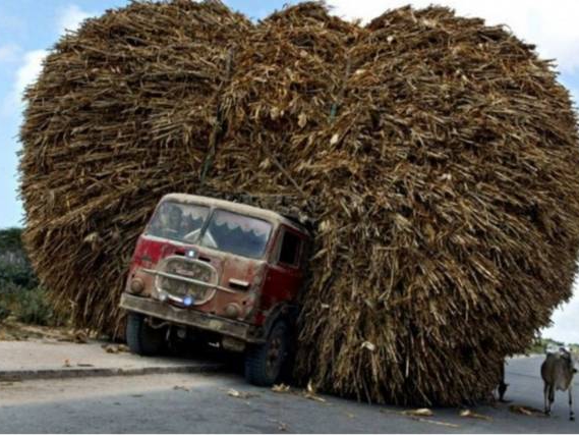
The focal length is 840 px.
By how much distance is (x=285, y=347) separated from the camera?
36.1 feet

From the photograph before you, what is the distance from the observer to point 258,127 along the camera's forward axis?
11.9 m

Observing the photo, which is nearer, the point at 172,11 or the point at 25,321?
the point at 172,11

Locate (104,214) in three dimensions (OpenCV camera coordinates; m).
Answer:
(-2.68, -0.04, 12.23)

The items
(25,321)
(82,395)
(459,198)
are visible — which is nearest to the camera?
(82,395)

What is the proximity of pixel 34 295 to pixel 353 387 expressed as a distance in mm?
9520

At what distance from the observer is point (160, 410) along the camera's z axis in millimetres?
7651

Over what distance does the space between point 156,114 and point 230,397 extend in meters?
4.91

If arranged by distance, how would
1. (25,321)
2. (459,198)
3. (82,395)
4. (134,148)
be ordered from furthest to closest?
(25,321) → (134,148) → (459,198) → (82,395)

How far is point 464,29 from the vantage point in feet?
40.3

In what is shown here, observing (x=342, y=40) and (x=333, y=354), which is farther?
(x=342, y=40)

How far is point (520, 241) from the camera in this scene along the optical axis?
418 inches

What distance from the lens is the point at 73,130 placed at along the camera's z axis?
1256 centimetres

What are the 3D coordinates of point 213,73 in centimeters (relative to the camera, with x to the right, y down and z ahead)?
(-113, -213, 1251)

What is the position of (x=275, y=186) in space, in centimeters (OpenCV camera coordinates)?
(-20, -42, 1162)

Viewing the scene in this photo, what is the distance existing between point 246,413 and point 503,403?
6.75 meters

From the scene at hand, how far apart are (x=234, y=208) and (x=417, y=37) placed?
12.0 ft

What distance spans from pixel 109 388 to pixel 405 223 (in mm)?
3977

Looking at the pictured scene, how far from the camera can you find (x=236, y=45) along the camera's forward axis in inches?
508

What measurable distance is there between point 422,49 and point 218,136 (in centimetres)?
315

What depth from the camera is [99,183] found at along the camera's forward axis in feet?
40.3

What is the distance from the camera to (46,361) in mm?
9750

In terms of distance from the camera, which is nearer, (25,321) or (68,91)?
(68,91)
